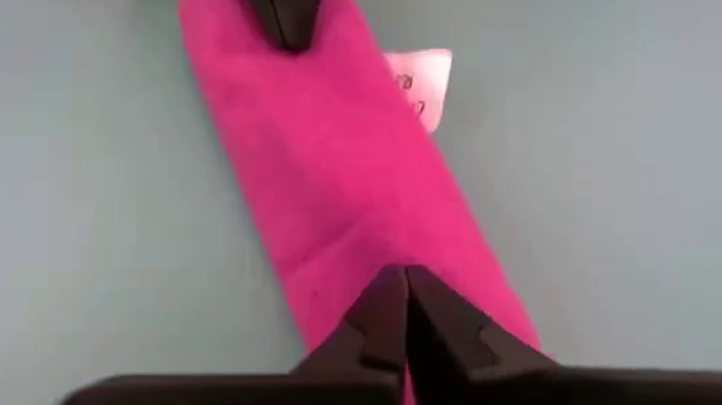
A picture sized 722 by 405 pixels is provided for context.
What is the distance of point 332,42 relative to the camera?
0.592ft

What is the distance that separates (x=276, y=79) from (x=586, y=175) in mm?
140

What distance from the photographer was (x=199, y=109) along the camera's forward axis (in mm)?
200

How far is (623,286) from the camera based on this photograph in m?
0.180

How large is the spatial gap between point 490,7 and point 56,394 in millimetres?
256

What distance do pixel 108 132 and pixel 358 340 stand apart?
17.4cm

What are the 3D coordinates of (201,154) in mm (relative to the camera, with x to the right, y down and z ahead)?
(-69, -21, 191)

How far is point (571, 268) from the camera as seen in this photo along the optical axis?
17.8 cm

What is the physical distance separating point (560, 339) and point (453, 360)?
0.126 m

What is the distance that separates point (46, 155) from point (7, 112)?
0.098 ft

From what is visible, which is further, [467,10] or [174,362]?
[467,10]

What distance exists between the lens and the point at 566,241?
182 millimetres

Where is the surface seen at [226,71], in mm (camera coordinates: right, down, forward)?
(-54, -52, 175)

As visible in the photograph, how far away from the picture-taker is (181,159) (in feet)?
0.619

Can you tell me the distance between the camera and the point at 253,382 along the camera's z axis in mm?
34

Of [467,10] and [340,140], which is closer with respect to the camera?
[340,140]

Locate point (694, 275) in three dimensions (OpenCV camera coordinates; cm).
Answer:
(14.2, 3.1, 18.6)

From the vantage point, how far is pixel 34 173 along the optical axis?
0.181 meters

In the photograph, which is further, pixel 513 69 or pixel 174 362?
pixel 513 69

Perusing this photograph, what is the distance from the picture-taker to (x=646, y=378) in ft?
0.112
